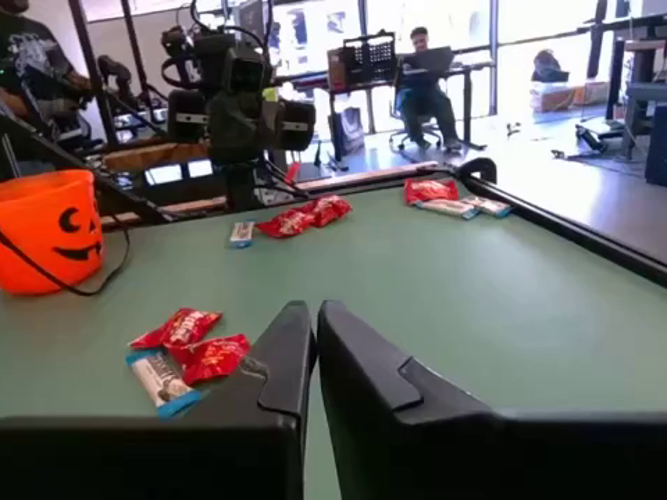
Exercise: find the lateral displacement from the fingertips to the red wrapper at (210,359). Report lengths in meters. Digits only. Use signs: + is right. -0.067
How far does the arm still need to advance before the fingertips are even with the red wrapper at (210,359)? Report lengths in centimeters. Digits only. 23.0
